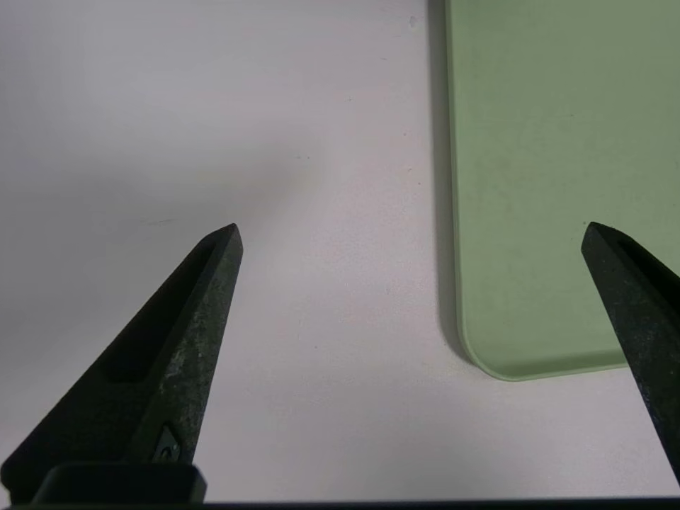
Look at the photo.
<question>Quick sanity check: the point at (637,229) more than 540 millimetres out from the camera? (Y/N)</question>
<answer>N</answer>
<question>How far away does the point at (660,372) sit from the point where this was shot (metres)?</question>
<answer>0.083</answer>
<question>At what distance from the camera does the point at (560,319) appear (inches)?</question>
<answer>10.2</answer>
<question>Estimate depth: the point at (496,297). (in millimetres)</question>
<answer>253</answer>
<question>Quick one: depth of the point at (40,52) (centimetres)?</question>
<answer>21.8</answer>
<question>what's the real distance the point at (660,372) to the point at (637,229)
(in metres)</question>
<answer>0.225</answer>
